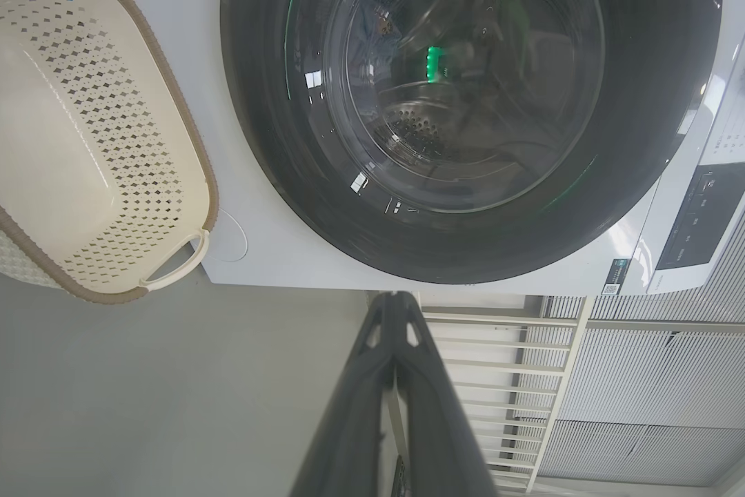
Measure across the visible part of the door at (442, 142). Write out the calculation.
True size ≈ 44.3 cm
Edges: (247, 142), (679, 142)
Apparent size = 679 - 247 = 432 px
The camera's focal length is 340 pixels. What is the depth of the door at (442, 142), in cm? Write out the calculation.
Depth = focal length × true size / apparent size = 340 × 44.3 / 432 = 34.9 cm
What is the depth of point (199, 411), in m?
0.574
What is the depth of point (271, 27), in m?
0.313
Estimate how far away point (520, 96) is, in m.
0.383
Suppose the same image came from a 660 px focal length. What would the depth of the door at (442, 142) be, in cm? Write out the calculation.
Depth = focal length × true size / apparent size = 660 × 44.3 / 432 = 67.7 cm
